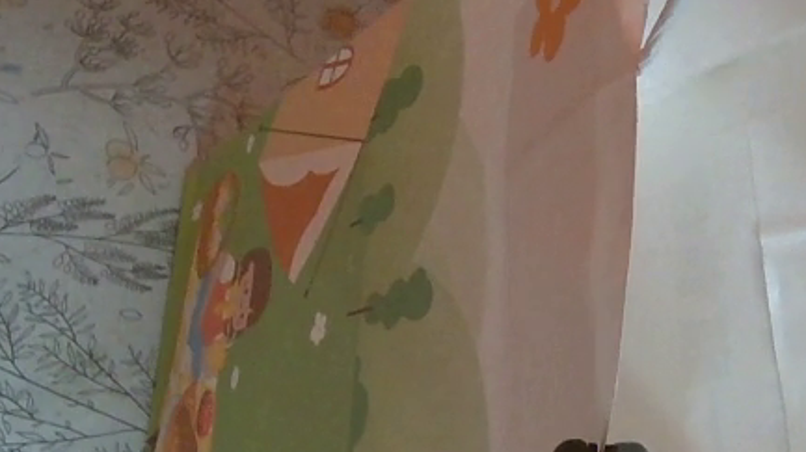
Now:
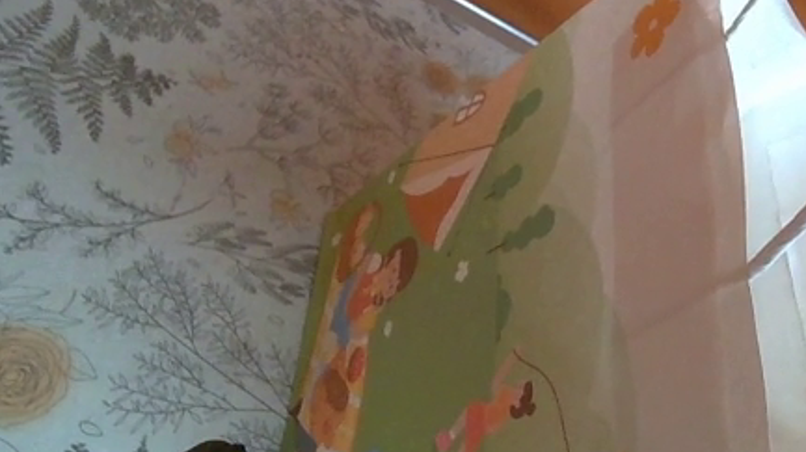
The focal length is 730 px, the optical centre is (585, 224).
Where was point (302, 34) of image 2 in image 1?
out of view
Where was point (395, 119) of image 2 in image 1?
[274, 22]
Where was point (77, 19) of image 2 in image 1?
out of view
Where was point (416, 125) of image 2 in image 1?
[304, 27]
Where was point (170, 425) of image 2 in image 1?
out of view
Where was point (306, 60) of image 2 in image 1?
out of view
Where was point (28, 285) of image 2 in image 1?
out of view
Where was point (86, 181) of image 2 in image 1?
out of view
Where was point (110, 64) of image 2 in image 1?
out of view
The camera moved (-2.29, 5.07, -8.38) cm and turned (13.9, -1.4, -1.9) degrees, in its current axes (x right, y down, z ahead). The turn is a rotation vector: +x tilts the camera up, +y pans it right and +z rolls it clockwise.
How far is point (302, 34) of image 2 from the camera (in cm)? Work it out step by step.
Match in image 1: out of view, so can't triangulate
Depth: about 43.9 cm
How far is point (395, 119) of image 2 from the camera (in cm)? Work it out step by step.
Match in image 1: (274, 22)
Lens distortion: small
Corrected for the turn = (274, 22) rotated by (-13.9, 1.4, 1.9) degrees = (310, 196)
Shift in x = 310 - 395 = -85 px
Pixels from centre = 310 - 585 = -275 px
Depth = (focal length * move right - pixels from centre * move ahead) / shift = (730 * (-2.29) - (-275) * (-8.38)) / (-85) = (-1671.7 - 2304.5) / (-85) = -3976.2 / (-85) = 46.8 cm
